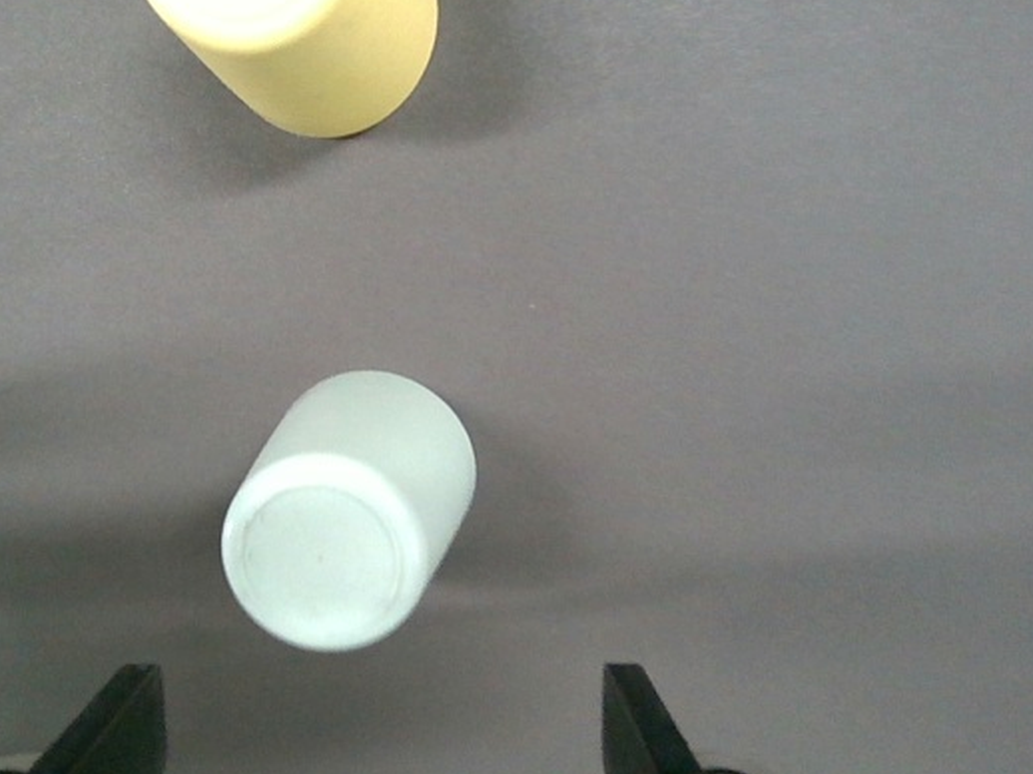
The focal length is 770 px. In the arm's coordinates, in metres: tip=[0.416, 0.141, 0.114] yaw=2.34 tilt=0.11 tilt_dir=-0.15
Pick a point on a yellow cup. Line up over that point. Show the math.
Yellow cup: at (318, 28)
Where the gripper would land: (387, 627)
Offset right in the image: about -0.015 m
Offset up in the image: about 0.147 m
Image right, in the arm's axes = (cos(yaw), sin(yaw)) = (cos(2.34), sin(2.34)) = (-0.696, 0.718)
Image up, in the arm's axes = (-sin(yaw), cos(yaw)) = (-0.718, -0.696)
Move = offset right * image right + offset up * image up = -0.015 * (-0.696, 0.718) + 0.147 * (-0.718, -0.696) = (-0.095, -0.113) m
New position = tip + move = (0.416, 0.141) + (-0.095, -0.113) = (0.321, 0.028) m
Length of the move = sqrt((-0.095)^2 + (-0.113)^2) = 0.148 m
Lined up before moving (within 0.02 m)? 0.148 >= 0.02, so no
